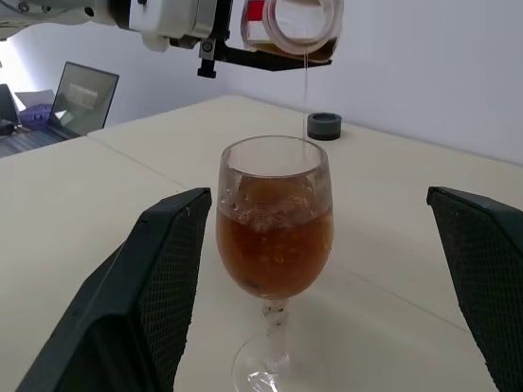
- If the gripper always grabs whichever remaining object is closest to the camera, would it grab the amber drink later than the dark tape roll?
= no
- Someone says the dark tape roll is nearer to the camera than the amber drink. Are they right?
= no
